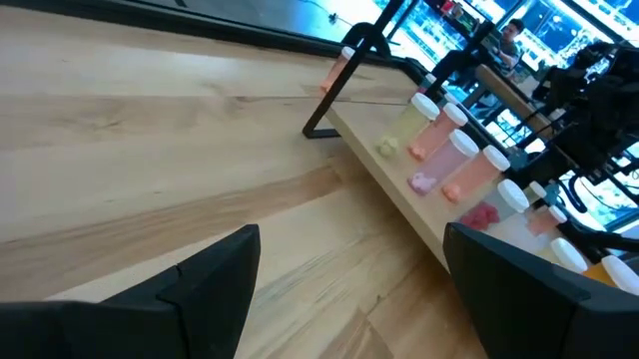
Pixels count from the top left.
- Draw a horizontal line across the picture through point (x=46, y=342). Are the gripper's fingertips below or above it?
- Above.
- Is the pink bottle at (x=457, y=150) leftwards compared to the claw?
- No.
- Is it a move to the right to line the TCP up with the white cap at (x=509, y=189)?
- Yes.
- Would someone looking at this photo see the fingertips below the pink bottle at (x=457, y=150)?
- Yes.
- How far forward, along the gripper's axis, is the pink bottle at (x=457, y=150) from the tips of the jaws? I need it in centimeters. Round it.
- About 16 cm.
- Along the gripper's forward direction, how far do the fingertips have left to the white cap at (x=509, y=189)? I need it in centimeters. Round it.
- About 13 cm.
